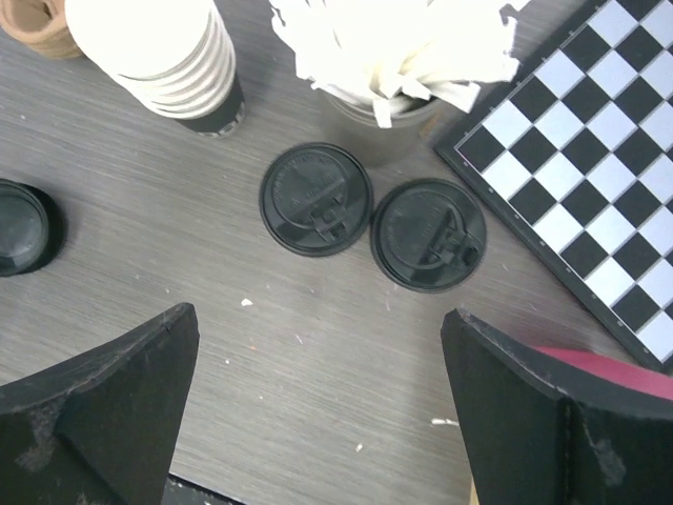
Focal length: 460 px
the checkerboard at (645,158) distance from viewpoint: 446 millimetres
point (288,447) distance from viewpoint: 459 millimetres
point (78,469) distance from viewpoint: 76 millimetres
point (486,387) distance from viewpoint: 108 millimetres
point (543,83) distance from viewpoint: 450 millimetres
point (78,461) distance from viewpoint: 76 millimetres
